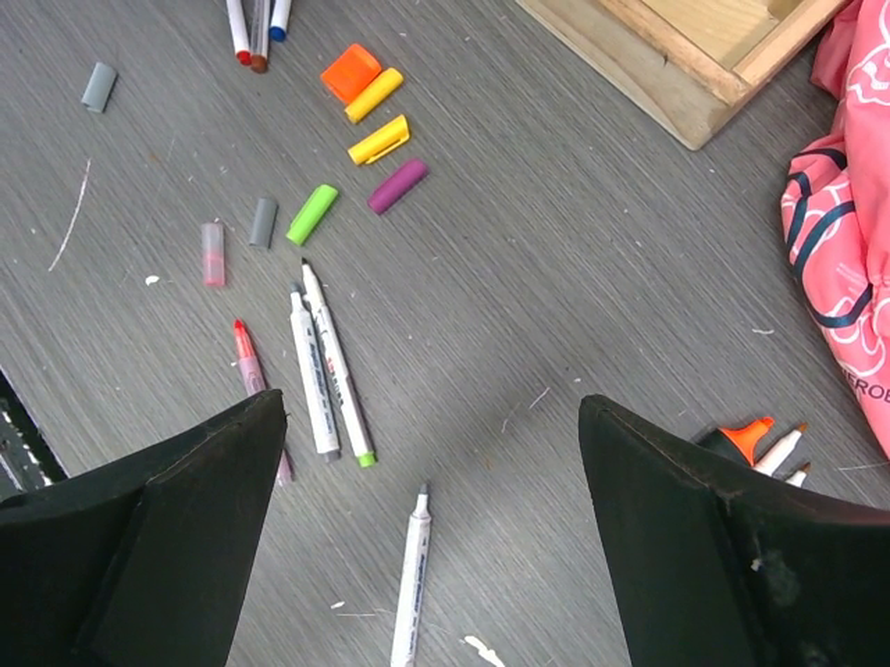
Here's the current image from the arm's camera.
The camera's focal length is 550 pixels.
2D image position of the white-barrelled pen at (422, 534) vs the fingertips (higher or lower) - lower
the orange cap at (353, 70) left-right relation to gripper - left
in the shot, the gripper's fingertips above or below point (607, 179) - below
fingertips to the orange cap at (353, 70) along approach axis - 26.9 cm
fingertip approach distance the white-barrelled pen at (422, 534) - 3.3 cm
